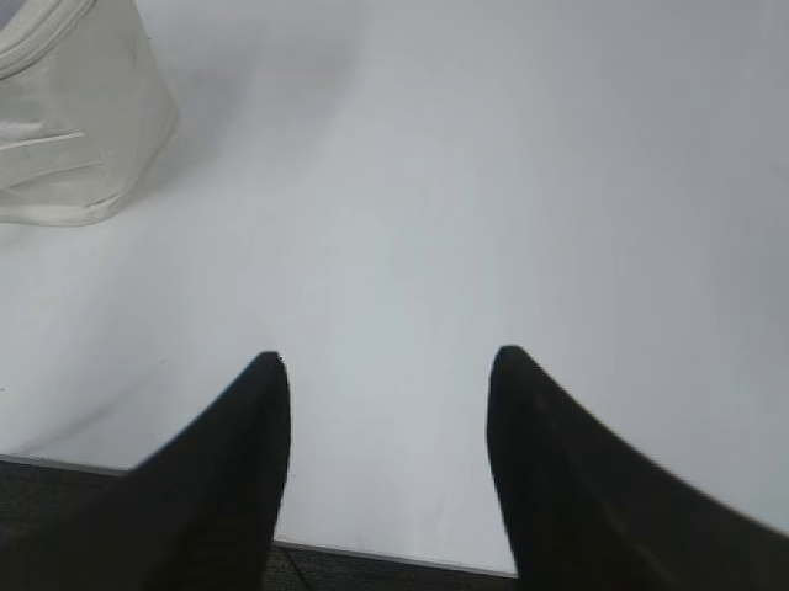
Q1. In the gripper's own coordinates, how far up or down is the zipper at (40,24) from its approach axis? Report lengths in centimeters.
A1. up by 6.1

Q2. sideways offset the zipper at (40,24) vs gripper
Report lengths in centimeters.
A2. left by 17.5

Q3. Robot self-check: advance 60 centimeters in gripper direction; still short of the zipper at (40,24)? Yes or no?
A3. No

